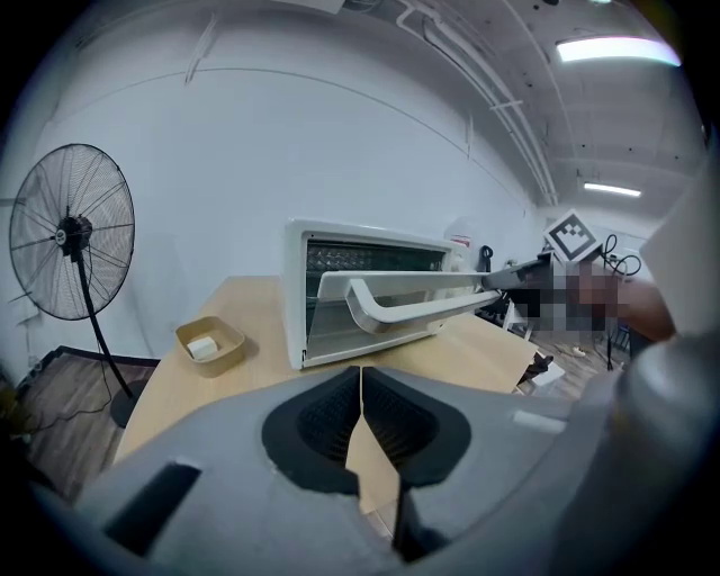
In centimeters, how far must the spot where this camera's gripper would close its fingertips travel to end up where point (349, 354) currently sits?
23.4

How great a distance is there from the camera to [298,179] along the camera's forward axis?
2.982 feet

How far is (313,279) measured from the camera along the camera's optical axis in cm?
27.1

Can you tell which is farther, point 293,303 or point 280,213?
point 280,213

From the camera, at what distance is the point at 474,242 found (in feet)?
4.936

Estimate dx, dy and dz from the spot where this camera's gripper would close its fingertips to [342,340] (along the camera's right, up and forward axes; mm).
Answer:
(-42, -52, 209)

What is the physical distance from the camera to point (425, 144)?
120.9 cm

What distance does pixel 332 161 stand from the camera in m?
0.958

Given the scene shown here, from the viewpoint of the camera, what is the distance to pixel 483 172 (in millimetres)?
1638

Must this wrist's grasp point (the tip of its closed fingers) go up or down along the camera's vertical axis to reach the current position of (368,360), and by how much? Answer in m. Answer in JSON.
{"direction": "down", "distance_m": 0.111}

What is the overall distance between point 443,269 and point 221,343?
1.820 feet

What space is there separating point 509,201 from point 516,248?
99.1 cm

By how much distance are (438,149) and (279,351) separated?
1.960 metres

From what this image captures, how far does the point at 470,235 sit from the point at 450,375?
1.600m

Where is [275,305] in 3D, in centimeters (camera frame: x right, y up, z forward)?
(-30.0, -7.0, 56.2)

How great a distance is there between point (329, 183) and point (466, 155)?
5.516ft

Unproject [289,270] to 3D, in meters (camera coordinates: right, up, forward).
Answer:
(-0.097, 0.021, 0.225)

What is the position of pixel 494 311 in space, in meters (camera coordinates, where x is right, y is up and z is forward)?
(1.802, -0.339, 1.918)

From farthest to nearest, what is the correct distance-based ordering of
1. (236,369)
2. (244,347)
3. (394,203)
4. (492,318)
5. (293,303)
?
(492,318), (394,203), (244,347), (236,369), (293,303)

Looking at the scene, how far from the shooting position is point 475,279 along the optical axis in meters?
0.251

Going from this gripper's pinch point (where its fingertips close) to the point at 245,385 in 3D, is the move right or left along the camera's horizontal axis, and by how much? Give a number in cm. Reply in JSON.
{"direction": "left", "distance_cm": 21.0}

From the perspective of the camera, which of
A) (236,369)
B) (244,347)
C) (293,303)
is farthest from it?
(244,347)

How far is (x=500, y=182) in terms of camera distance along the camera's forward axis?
1.855 m

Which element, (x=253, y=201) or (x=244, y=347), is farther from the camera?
(x=253, y=201)

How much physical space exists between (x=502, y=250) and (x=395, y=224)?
7.332 feet

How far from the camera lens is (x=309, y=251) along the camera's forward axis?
250 millimetres
